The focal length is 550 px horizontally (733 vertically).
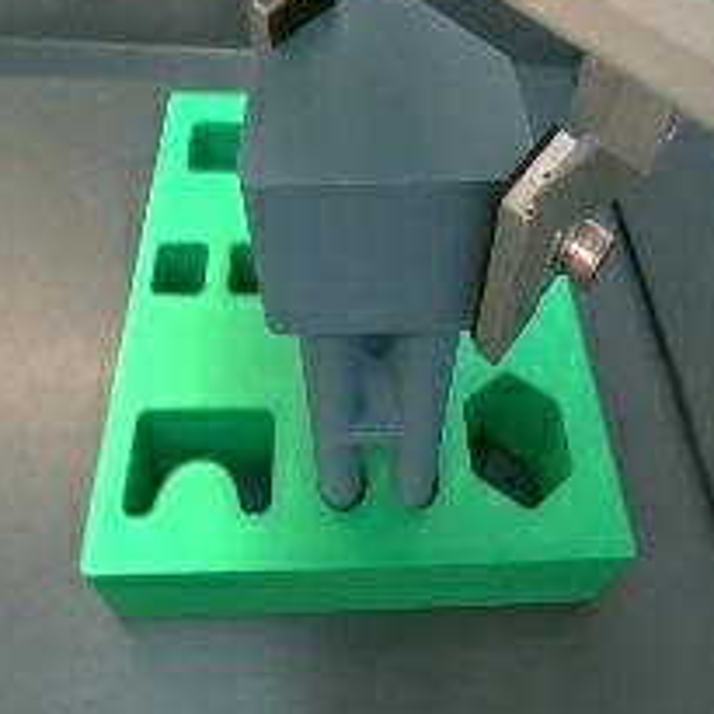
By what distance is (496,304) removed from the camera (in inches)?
5.24

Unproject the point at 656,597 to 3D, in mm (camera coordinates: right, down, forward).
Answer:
(152, 91, 273)

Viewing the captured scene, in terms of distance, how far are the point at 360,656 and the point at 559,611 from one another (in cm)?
9.9

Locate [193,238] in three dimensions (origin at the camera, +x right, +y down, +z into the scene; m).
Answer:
(-0.088, -0.048, 0.291)

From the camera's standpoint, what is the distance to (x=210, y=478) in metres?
0.23

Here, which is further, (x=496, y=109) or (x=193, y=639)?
(x=193, y=639)

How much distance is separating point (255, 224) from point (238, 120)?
225mm

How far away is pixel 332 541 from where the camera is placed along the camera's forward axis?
0.740 ft

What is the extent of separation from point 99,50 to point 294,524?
14.51 inches

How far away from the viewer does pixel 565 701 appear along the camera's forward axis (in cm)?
25.0

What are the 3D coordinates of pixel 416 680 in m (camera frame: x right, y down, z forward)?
(0.027, 0.111, 0.251)

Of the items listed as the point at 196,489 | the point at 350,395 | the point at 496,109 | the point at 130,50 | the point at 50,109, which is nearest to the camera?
the point at 496,109

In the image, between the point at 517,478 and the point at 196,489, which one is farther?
the point at 517,478

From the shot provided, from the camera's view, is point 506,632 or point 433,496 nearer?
point 433,496

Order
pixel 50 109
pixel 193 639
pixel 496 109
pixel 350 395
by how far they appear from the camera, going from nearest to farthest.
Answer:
pixel 496 109
pixel 350 395
pixel 193 639
pixel 50 109

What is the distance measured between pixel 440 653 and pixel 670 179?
0.892ft

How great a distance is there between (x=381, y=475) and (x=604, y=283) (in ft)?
0.70

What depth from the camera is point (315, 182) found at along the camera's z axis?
0.409 feet

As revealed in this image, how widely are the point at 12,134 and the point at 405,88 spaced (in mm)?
370

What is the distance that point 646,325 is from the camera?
13.72 inches

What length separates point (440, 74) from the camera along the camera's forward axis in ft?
0.47

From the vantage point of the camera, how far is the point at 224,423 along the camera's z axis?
0.26 meters

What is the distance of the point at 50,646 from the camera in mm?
249
